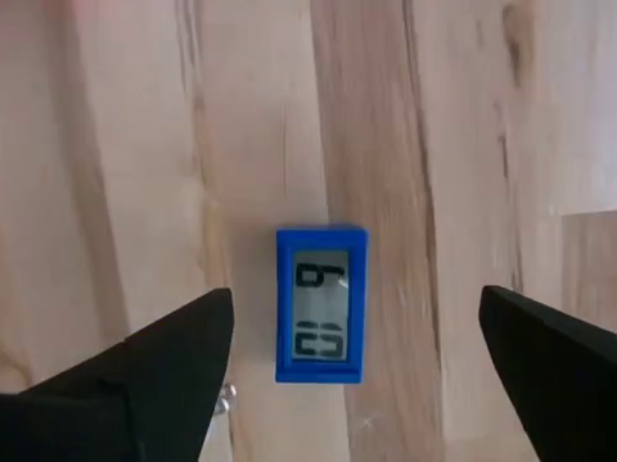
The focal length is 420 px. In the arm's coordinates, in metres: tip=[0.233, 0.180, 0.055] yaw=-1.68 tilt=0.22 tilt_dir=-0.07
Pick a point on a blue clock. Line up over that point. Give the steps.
Blue clock: pixel (320, 306)
Going straight down, the gripper lands at: (354, 257)
Offset right in the picture ≈ -0.014 m
Offset up in the picture ≈ -0.020 m
Picture right, in the arm's axes = (cos(yaw), sin(yaw)) = (cos(-1.68), sin(-1.68)) = (-0.109, -0.994)
Picture up, in the arm's axes = (-sin(yaw), cos(yaw)) = (0.994, -0.109)
Move = offset right × picture right + offset up × picture up = -0.014 × (-0.109, -0.994) + (-0.020) × (0.994, -0.109) = (-0.018, 0.016) m
Goal = tip + move = (0.233, 0.180) + (-0.018, 0.016) = (0.215, 0.196) m
Distance to move = √((-0.018)² + 0.016²) = 0.024 m
Lined up to begin with (within 0.02 m)? 0.024 ≥ 0.02, so no
